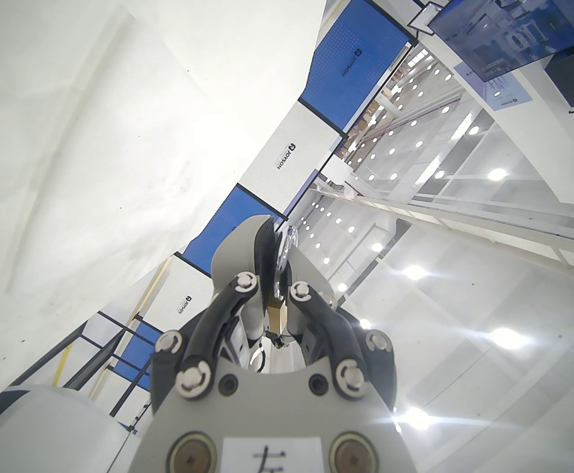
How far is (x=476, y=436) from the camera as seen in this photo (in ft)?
14.84

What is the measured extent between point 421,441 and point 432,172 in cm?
882.9

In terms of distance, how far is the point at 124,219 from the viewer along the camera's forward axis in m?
0.21

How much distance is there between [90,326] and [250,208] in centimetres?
245.8

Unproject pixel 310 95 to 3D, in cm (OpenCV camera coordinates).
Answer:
(43.3, -199.4, 294.5)

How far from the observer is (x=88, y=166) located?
131mm

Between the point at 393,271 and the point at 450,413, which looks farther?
the point at 393,271

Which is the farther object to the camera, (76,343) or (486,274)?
(486,274)

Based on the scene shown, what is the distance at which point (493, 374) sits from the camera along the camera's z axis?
15.401 feet

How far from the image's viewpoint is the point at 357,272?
10.30 m

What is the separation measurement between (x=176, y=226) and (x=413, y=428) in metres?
8.98

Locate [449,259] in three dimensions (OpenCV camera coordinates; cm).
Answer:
(550.2, 70.9, 673.0)

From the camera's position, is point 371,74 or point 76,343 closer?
point 76,343

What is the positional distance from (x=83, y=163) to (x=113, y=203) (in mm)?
62

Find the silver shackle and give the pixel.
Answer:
(288,242)

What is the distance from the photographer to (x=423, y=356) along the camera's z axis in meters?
6.46

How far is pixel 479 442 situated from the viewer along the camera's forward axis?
14.561 ft

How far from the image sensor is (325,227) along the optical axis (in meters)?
12.10
